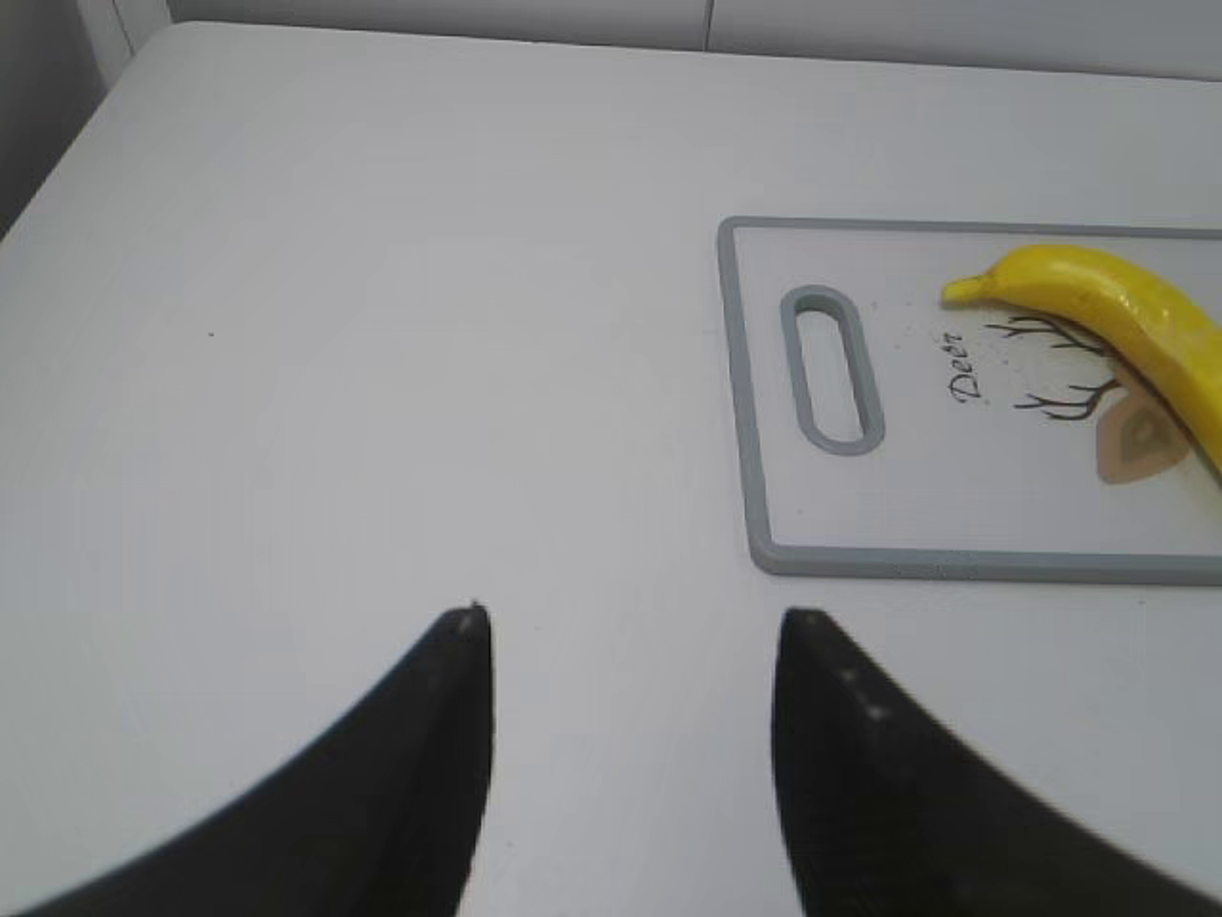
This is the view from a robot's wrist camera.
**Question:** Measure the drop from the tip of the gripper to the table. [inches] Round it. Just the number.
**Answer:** 9

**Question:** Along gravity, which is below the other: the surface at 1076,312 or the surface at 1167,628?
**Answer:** surface at 1167,628

